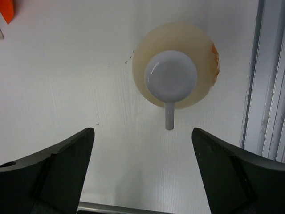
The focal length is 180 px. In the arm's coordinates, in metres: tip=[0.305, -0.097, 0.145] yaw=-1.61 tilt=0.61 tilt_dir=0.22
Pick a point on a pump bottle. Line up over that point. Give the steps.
Pump bottle: pixel (171, 80)
Spot straight below the gripper: (158, 97)
Gap right in the image: about 0.024 m
Gap up in the image: about 0.048 m
Image right, in the arm's axes = (cos(yaw), sin(yaw)) = (cos(-1.61), sin(-1.61)) = (-0.039, -0.999)
Image up, in the arm's axes = (-sin(yaw), cos(yaw)) = (0.999, -0.039)
Move = gap right * image right + gap up * image up = 0.024 * (-0.039, -0.999) + 0.048 * (0.999, -0.039) = (0.047, -0.026) m
Goal = tip + move = (0.305, -0.097) + (0.047, -0.026) = (0.352, -0.123) m
Distance to move = sqrt(0.047^2 + (-0.026)^2) = 0.054 m
Lined up already (within 0.02 m)? 0.054 >= 0.02, so no
